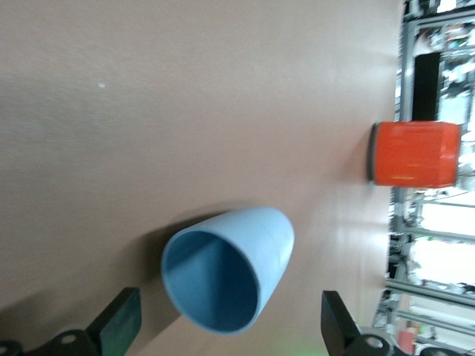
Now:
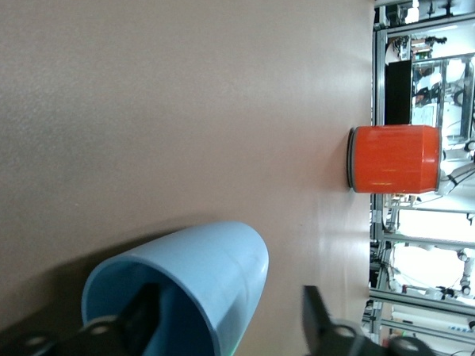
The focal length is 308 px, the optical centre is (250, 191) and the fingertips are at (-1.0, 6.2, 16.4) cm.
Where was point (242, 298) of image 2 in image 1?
[275, 263]
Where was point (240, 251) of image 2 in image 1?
[274, 229]
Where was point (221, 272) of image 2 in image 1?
[262, 241]
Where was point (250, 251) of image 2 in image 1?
[281, 230]
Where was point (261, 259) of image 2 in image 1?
[288, 237]
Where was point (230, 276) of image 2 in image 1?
[268, 245]
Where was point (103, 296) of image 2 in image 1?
[176, 257]
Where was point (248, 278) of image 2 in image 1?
[279, 249]
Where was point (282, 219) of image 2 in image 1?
[305, 207]
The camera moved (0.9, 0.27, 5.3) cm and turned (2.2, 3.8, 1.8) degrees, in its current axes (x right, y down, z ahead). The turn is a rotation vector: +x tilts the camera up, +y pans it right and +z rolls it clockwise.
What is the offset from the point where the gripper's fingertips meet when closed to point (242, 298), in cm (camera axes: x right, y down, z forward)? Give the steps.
In image 1: (275, 263)
Lens distortion: small
With the camera's turn undone = (275, 263) rotated by (-2.2, -3.8, -1.8) degrees = (257, 275)
Disparity in y = 275 - 298 = -23 px
Pixels from centre = 275 - 191 = 84 px
Depth = (focal length · move down - pixels from centre · move ahead) / disparity = (308 · 0.27 - 84 · 5.3) / (-23) = (83.16 - 445.2) / (-23) = -362.04 / (-23) = 15.7 cm
Right of the camera = (x - centre x) · depth / focal length = (242 - 250) · 15.7 / 308 = -0.4 cm
Down from the camera = (y - centre y) · depth / focal length = (298 - 191) · 15.7 / 308 = 5.5 cm
Offset = (right, down, depth) - fingertips = (-0.4, 5.5, 15.7) - (-1.0, 6.2, 16.4) = (0.6, -0.7, -0.7) cm
Would closing now pinch that exact spot? yes
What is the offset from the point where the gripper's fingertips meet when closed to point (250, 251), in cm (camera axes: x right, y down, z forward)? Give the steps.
In image 1: (281, 230)
Lens distortion: small, but the point shifts too little to triangulate reliably
Estimated depth ≈ 19.4 cm
Right of the camera = (x - centre x) · depth / focal length = (250 - 250) · 19.4 / 308 = 0.0 cm
Down from the camera = (y - centre y) · depth / focal length = (251 - 191) · 19.4 / 308 = 3.8 cm
Offset = (right, down, depth) - fingertips = (0.0, 3.8, 19.4) - (-1.0, 6.2, 16.4) = (1.0, -2.4, 3.0) cm
Would closing now pinch that exact spot? no
